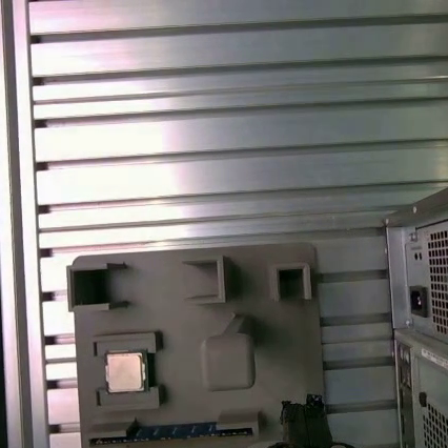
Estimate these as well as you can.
A grasp on the cpu requires a jaw opening of about 0.035 m.
Seen from the camera, the cpu lies at a depth of 0.356 m.
